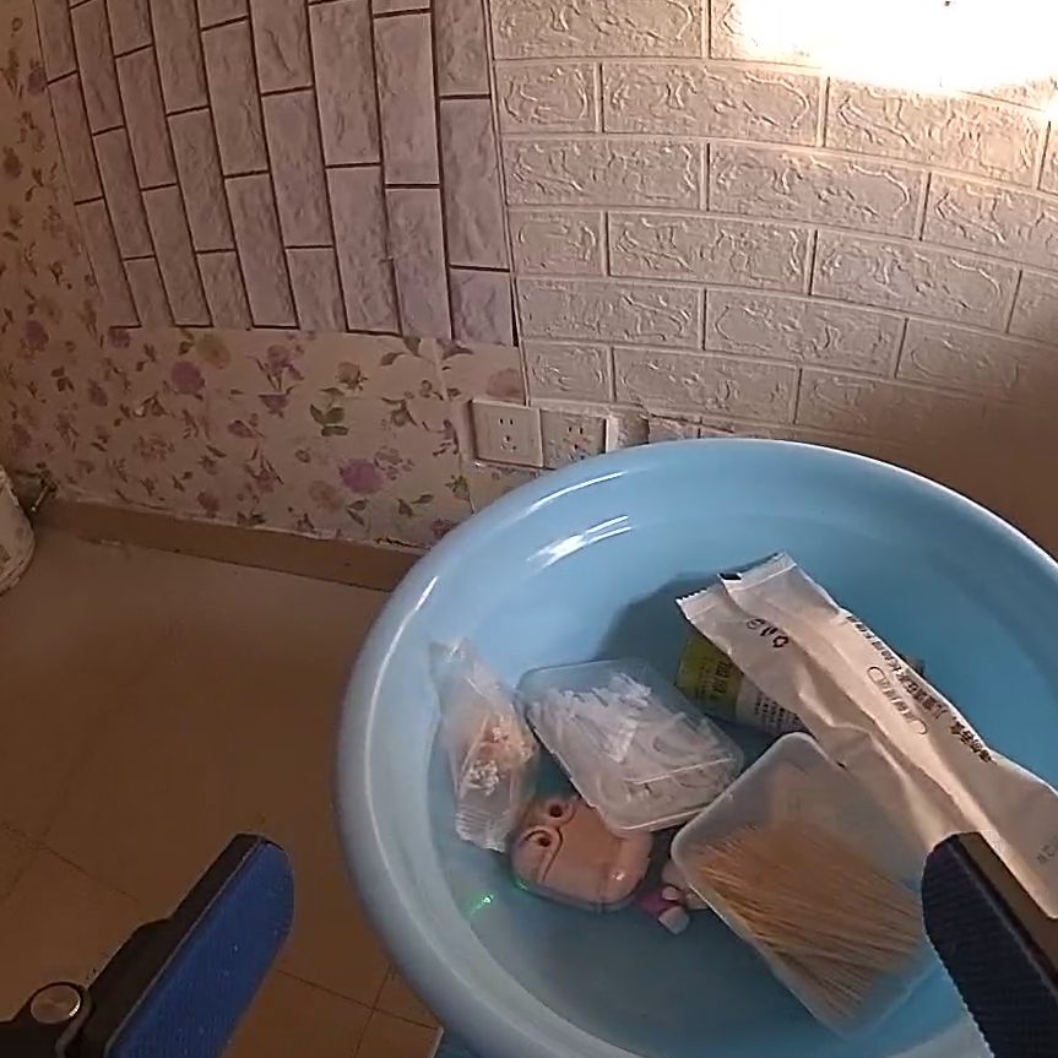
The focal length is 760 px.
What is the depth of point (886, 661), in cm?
25.7
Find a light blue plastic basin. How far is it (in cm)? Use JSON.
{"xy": [652, 1034], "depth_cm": 22.5}
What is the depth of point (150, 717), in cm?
102.3
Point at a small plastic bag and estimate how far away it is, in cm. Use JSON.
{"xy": [488, 741], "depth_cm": 24.7}
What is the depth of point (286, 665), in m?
1.085
